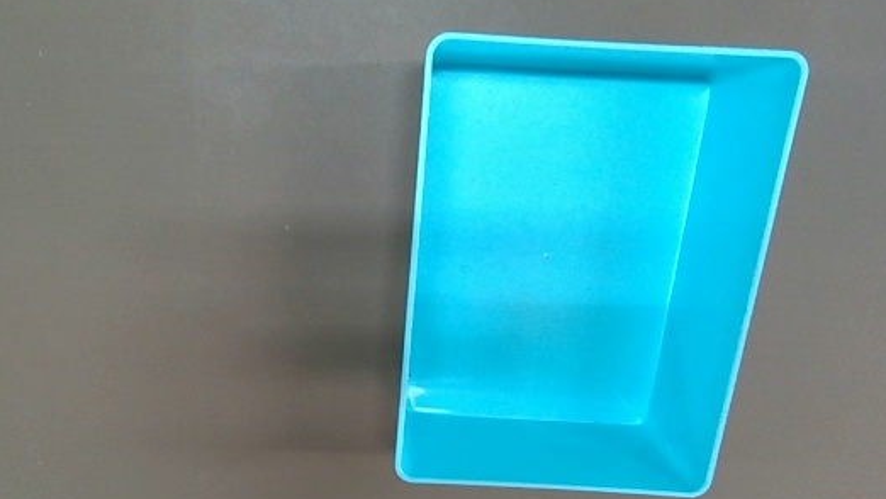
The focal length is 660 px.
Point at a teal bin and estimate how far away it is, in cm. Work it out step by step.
Location: (600, 180)
Edge pixels: (413, 252), (758, 278)
Size in the image = √((758 - 413)² + (278 - 252)²) = 346 px
True size ≈ 25.1 cm
Depth = focal length · true size / size in the image = 660 · 25.1 / 346 = 47.9 cm
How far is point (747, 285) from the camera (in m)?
0.452
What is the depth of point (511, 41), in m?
0.413
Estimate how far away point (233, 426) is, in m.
0.600
